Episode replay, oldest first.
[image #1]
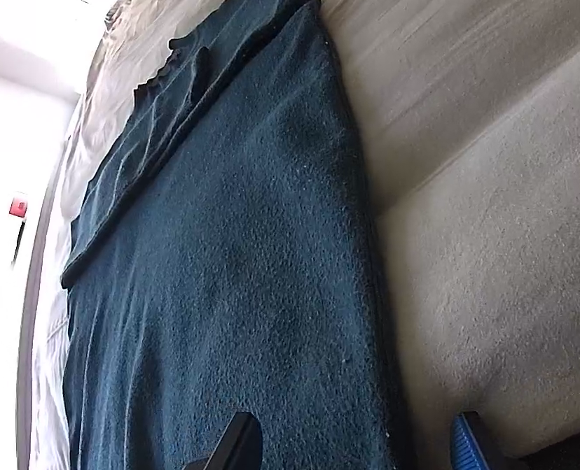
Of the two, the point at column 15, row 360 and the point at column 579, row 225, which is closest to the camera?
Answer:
Closer: the point at column 579, row 225
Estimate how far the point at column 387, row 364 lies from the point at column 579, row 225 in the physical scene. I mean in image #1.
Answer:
Somewhere around 86mm.
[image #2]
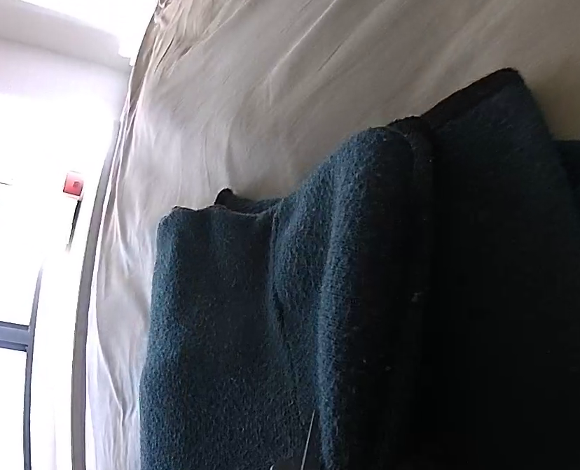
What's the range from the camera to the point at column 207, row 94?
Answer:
474mm.
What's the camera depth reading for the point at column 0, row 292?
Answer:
Somewhere near 2296mm.
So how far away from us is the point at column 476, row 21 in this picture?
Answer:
It's roughly 168mm from the lens.
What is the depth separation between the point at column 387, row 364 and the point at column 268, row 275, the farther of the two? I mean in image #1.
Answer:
87mm farther.
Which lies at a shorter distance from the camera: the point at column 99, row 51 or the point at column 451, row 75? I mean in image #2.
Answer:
Going with the point at column 451, row 75.
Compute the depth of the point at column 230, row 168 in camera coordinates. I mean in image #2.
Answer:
Roughly 346mm from the viewpoint.
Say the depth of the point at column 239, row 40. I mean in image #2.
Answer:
About 449mm from the camera.
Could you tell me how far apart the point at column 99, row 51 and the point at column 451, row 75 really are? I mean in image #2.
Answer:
They're about 2399mm apart.
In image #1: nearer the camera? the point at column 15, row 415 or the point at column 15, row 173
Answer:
The point at column 15, row 415 is the nearer one.
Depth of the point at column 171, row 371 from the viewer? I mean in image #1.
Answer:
300mm or so.
